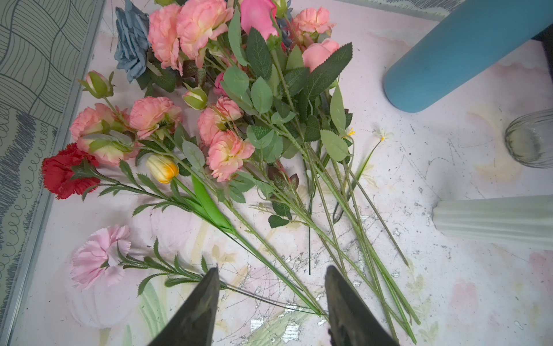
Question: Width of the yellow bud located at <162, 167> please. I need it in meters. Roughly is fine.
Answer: 0.04 meters

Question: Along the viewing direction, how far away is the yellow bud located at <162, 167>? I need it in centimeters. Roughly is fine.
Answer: 27 centimeters

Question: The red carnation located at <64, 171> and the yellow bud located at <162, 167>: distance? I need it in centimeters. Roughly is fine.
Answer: 11 centimeters

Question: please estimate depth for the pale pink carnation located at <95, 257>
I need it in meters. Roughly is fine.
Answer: 0.23 meters

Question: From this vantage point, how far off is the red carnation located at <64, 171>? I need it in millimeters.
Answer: 239 millimeters

